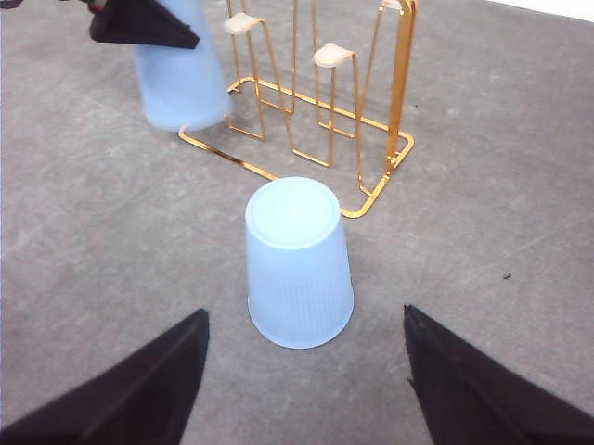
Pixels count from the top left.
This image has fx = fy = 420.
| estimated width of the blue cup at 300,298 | 7 centimetres |
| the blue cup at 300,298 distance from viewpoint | 26 centimetres |
